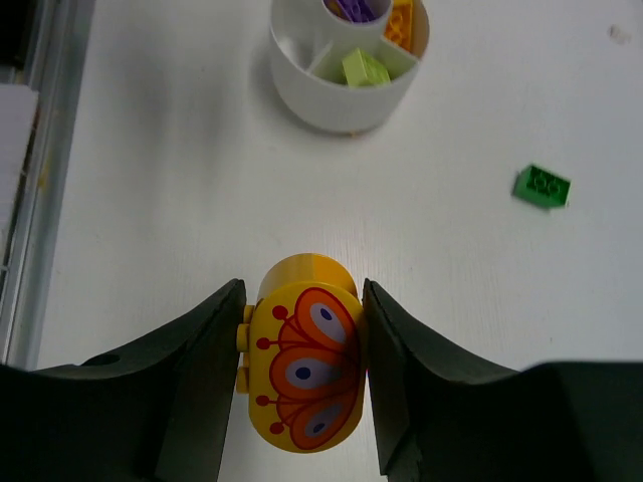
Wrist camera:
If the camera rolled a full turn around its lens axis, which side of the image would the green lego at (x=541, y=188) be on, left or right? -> right
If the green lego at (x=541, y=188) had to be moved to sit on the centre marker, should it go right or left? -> left
